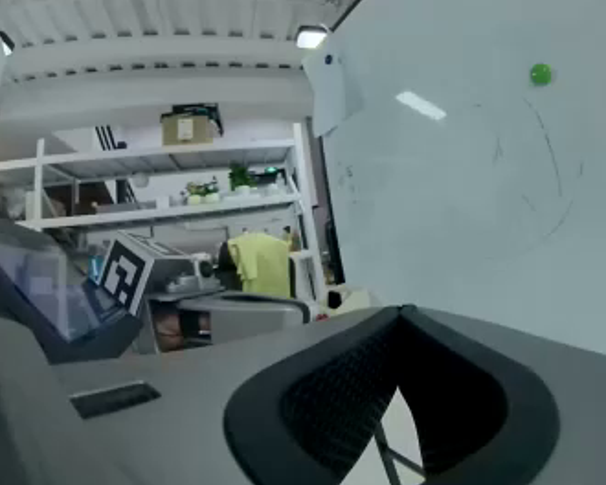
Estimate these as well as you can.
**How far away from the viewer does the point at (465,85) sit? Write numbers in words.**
three hundred forty-three millimetres

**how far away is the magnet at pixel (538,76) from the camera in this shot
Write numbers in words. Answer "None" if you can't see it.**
two hundred thirty-one millimetres

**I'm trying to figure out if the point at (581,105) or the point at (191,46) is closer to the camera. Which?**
the point at (581,105)

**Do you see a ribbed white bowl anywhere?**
nope

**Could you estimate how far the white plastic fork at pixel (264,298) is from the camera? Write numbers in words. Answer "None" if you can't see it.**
None

